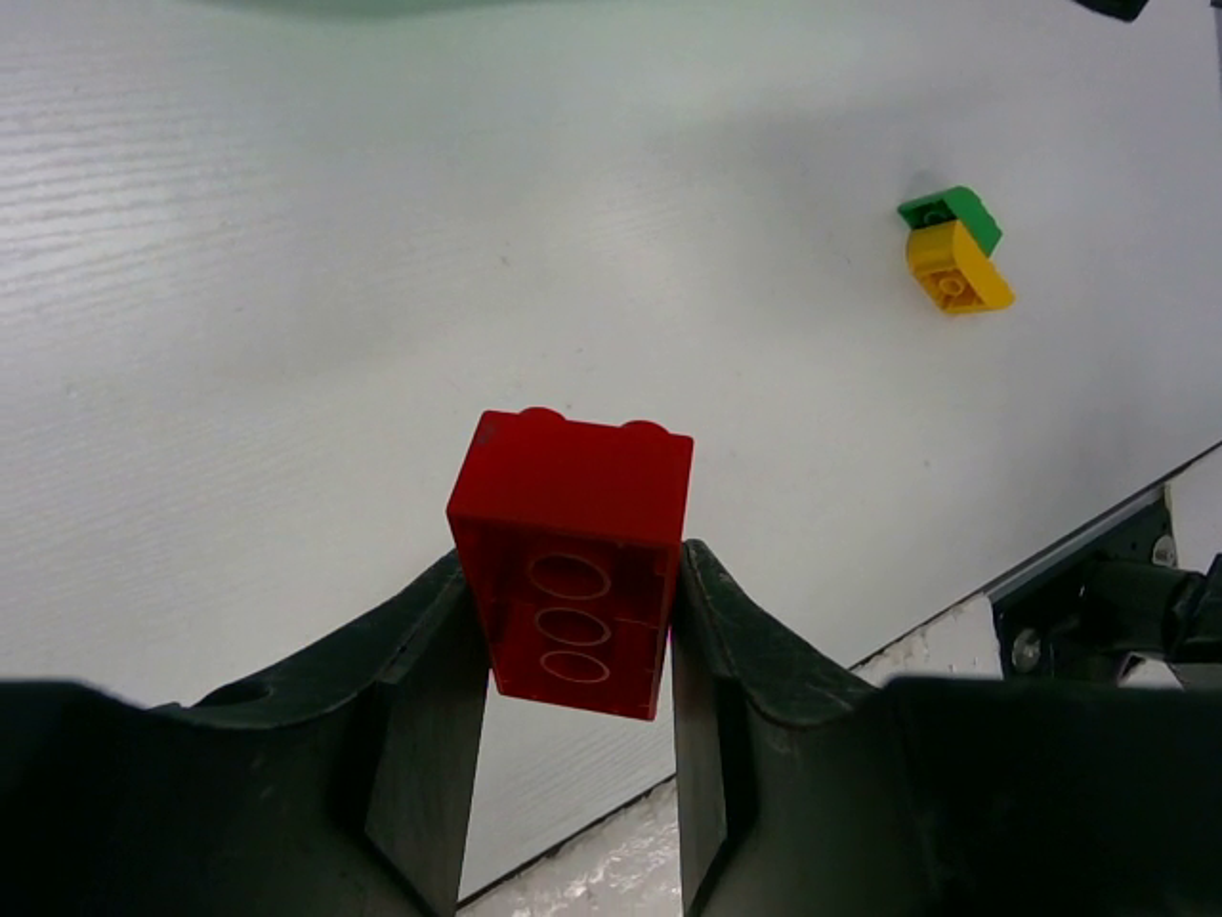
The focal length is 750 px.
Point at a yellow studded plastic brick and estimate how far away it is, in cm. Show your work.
Pixel: (948, 262)
Edge pixels: (923, 229), (982, 309)
Apparent size = √((982 − 923)² + (309 − 229)²) = 99 px
Actual size ≈ 5.6 cm
Distance = focal length × actual size / apparent size = 750 × 5.6 / 99 = 42.4 cm
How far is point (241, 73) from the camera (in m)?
0.268
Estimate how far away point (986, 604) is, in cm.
47.2
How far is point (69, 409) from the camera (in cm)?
25.2
